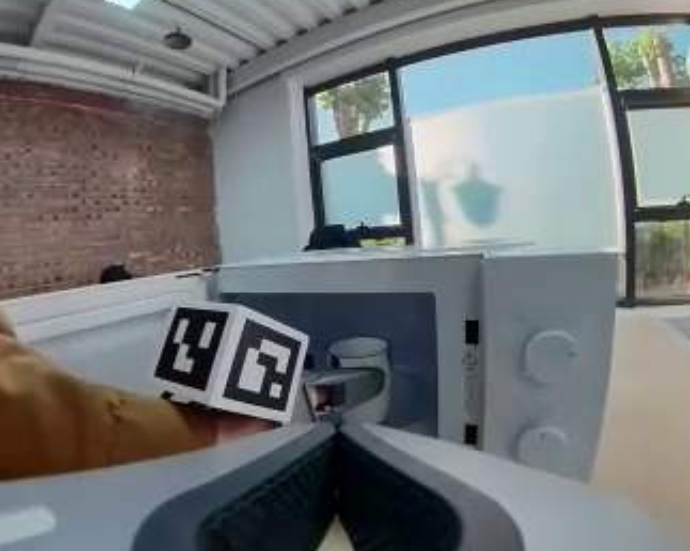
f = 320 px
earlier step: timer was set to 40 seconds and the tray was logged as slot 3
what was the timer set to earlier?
the timer was set to 40 seconds.
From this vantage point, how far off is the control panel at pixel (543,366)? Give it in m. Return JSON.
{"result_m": 0.22}
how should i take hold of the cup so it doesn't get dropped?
grip it firmly and keep it upright
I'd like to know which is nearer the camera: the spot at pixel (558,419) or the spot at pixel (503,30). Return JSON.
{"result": "spot at pixel (558,419)"}
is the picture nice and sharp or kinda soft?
it's kinda soft, with fine details looking a bit smeared.
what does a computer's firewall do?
filters network traffic to block unwanted connections
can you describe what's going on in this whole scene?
a white microwave with its door open sits in front of some big dark-framed windows, and there's a pale cup inside it. someone in a mustard-coloured sleeve is reaching in from the left, near a cube with black and white markers on it. there's a brick wall and a corrugated ceiling in the background.
